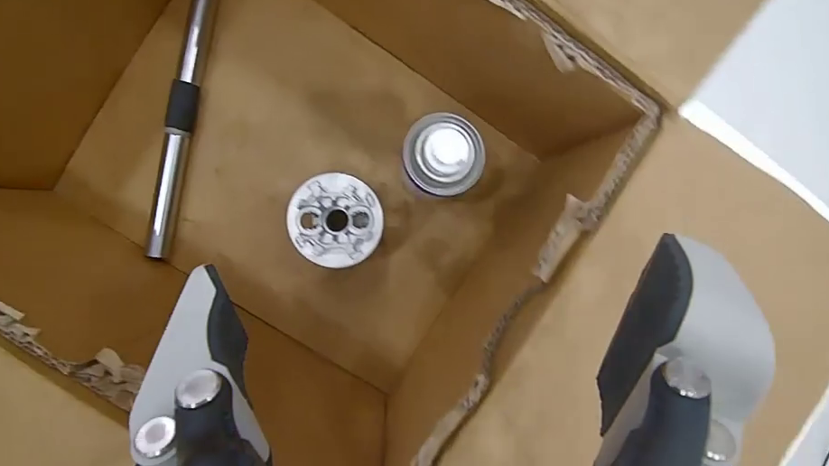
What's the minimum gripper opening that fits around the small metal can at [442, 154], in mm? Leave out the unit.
54

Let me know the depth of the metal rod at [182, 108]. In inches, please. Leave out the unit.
11.8

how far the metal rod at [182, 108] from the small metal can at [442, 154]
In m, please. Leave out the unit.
0.183

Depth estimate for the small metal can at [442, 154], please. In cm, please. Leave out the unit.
28.3

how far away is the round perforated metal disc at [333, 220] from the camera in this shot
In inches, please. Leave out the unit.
11.1

